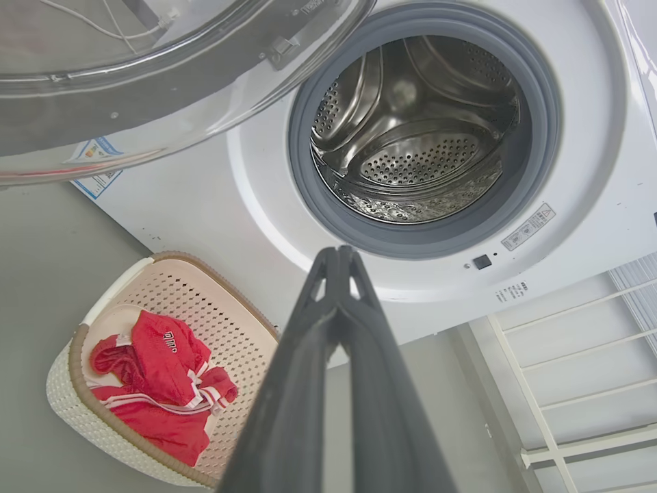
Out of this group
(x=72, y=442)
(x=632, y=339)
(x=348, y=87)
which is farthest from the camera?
(x=632, y=339)

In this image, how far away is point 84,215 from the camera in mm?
568

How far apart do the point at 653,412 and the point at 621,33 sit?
167.0 cm

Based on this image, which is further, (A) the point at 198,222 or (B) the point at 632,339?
(B) the point at 632,339

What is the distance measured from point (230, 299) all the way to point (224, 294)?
0.044ft

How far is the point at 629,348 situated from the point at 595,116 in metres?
1.509

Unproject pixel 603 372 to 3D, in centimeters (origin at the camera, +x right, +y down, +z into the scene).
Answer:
(121.2, 56.0, 141.0)

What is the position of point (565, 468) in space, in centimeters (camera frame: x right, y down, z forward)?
(107.9, 101.4, 146.7)

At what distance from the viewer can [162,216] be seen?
54.9cm

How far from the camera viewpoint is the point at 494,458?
4.892ft

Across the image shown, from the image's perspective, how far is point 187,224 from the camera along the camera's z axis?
1.806 feet

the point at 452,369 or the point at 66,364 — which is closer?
the point at 66,364

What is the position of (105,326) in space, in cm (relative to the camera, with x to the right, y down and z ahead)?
(-31.6, 11.4, 48.5)

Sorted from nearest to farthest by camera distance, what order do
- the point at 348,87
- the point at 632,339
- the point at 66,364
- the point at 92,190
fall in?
the point at 66,364 → the point at 92,190 → the point at 348,87 → the point at 632,339

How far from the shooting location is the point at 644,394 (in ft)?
4.261

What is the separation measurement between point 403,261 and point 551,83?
311 mm

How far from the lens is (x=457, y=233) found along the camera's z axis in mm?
508

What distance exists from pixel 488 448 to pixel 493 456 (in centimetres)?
4.6

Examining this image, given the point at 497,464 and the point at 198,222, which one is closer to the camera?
the point at 198,222

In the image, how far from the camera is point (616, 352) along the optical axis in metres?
1.388

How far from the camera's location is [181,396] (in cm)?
45.2

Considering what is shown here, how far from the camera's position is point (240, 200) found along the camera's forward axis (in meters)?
0.504

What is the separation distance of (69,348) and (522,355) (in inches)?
75.37
